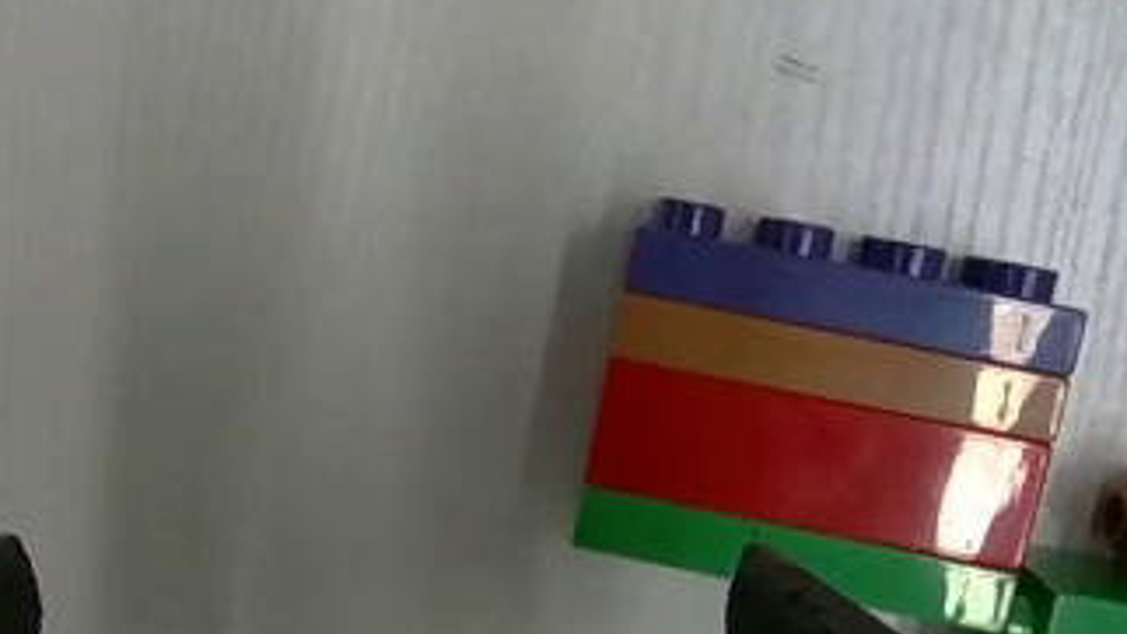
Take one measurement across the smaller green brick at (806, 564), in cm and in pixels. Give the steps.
Actual span ≈ 6.3 cm
Opposite edges: (580, 519), (1009, 605)
Apparent span = √((1009 - 580)² + (605 - 519)²) = 438 px
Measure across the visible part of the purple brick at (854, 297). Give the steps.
Actual span ≈ 6.3 cm
Opposite edges: (633, 254), (1079, 341)
Apparent span = √((1079 - 633)² + (341 - 254)²) = 454 px
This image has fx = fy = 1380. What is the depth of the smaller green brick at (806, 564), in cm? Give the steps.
Depth = focal length × actual span / apparent span = 1380 × 6.3 / 438 = 19.8 cm
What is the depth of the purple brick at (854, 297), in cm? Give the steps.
Depth = focal length × actual span / apparent span = 1380 × 6.3 / 454 = 19.1 cm
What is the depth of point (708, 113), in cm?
22.0
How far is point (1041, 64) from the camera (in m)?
0.213
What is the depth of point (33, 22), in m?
0.232
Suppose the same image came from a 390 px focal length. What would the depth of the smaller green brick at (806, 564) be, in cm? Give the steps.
Depth = focal length × actual span / apparent span = 390 × 6.3 / 438 = 5.6 cm
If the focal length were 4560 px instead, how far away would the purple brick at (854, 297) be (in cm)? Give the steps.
Depth = focal length × actual span / apparent span = 4560 × 6.3 / 454 = 63.3 cm
